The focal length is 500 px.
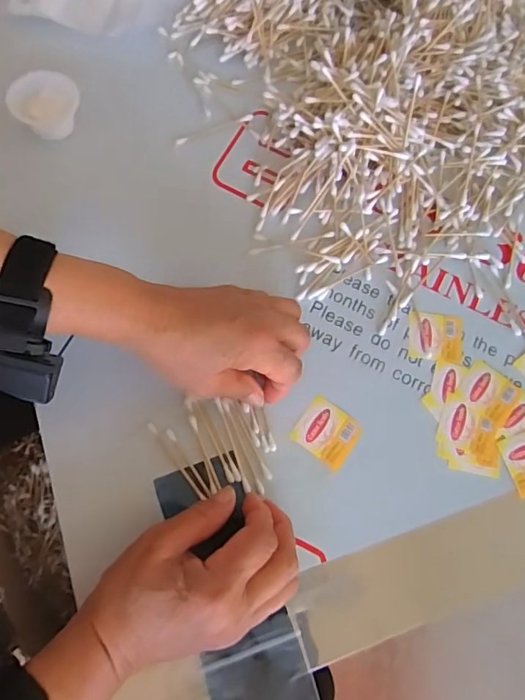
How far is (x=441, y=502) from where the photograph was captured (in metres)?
0.360

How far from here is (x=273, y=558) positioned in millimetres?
296

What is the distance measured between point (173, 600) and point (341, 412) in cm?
17.4

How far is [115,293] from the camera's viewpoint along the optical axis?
0.286 meters

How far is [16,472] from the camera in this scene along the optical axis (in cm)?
72.9

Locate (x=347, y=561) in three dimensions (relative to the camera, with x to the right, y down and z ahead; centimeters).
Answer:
(5.9, 14.6, 34.6)

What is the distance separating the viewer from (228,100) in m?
0.448

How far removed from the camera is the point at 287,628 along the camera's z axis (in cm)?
32.2

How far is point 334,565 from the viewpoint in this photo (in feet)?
1.129

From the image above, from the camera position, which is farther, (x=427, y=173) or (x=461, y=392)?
(x=427, y=173)

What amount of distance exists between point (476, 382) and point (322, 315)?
0.131m

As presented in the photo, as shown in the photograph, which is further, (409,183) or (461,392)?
(409,183)

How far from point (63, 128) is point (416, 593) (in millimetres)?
439

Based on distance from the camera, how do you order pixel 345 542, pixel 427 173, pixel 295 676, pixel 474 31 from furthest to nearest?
pixel 474 31, pixel 427 173, pixel 345 542, pixel 295 676

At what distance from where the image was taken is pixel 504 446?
37.6cm

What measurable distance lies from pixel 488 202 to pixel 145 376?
32.4 centimetres

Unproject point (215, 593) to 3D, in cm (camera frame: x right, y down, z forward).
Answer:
(-2.5, 12.9, 26.5)

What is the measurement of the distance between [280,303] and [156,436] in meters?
0.128

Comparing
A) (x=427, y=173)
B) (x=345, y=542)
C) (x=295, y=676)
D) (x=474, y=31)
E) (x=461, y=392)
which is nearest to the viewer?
(x=295, y=676)

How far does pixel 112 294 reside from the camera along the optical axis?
0.935 feet

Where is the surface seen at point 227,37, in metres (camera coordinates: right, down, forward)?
(-0.032, -0.284, 0.455)

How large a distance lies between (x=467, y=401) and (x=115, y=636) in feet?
0.943

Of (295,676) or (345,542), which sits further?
(345,542)
